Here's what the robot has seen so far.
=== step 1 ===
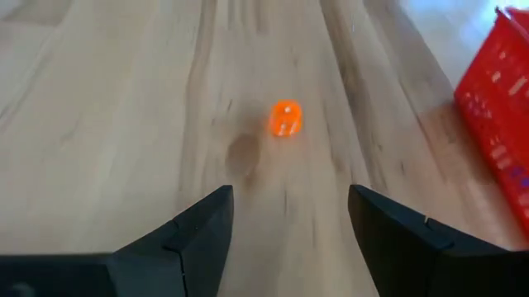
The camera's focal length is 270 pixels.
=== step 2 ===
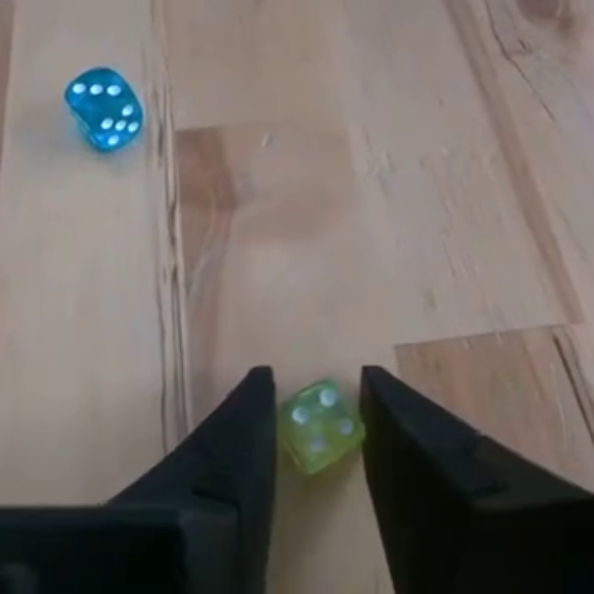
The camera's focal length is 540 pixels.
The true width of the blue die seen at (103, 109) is 0.013 metres.
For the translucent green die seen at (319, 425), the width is 0.014 metres.
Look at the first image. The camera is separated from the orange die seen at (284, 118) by 0.135 metres.
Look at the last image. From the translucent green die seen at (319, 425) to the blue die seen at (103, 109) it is 0.073 metres.
